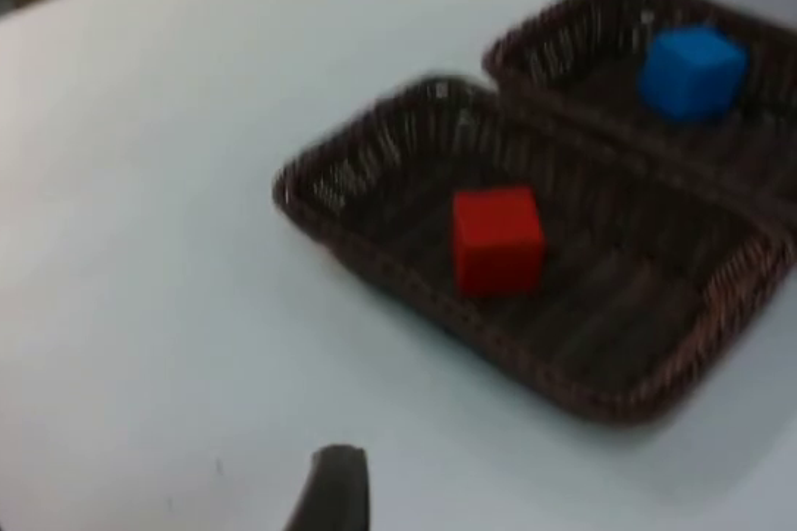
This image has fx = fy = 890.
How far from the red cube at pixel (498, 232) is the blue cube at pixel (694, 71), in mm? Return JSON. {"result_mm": 221}
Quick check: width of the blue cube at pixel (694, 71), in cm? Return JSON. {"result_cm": 7.1}
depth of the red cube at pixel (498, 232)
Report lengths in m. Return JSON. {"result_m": 0.554}
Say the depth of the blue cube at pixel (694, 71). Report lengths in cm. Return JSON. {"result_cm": 65.1}
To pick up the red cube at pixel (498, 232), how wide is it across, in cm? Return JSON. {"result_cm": 5.4}
